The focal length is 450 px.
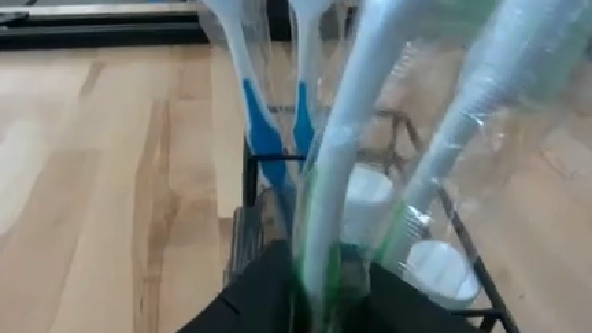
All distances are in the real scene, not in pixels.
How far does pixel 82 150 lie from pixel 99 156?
0.062 ft

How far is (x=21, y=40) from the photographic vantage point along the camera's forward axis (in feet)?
1.660

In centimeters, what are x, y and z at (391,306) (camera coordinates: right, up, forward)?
(1.5, -2.3, 7.2)

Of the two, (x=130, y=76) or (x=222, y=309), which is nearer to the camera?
(x=222, y=309)

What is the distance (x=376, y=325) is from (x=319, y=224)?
0.021m

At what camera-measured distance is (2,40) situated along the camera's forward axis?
0.501 meters

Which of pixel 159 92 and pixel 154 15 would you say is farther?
pixel 154 15

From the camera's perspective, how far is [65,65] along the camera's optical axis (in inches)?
19.62

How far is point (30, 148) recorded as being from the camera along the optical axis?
0.355 metres

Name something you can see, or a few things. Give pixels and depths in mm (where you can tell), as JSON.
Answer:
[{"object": "wrapped green-and-white toothbrush", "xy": [350, 104], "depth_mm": 79}, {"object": "small black wire caddy", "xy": [484, 295]}]

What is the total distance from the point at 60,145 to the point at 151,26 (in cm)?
23.8

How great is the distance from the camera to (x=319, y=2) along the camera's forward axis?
0.124m

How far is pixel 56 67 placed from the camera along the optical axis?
0.490 m

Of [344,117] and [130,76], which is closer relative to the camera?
[344,117]

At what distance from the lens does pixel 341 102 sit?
80 mm

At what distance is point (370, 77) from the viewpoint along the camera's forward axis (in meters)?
0.077

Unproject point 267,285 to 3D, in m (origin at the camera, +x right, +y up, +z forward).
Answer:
(-0.005, -0.021, 0.078)

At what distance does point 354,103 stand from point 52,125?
0.385m
